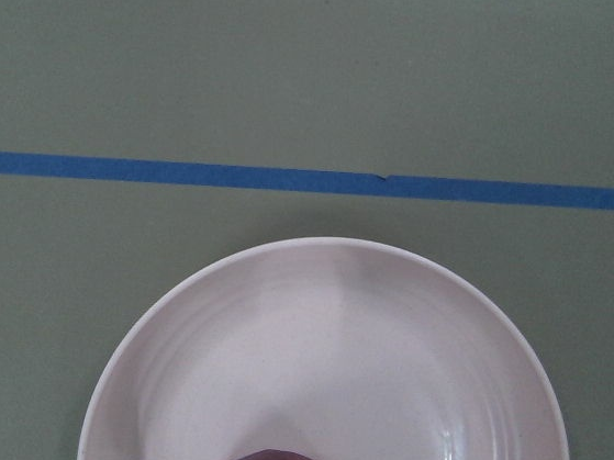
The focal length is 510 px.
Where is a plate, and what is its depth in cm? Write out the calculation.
Position in the image: (350, 346)
Edges: (105, 367), (542, 367)
Apparent size = 542 - 105 = 437 px
Real size ≈ 17.8 cm
Depth = focal length × real size / apparent size = 510 × 17.8 / 437 = 20.8 cm
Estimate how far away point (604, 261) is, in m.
0.234
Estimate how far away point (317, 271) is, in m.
0.219
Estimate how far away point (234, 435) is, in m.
0.229
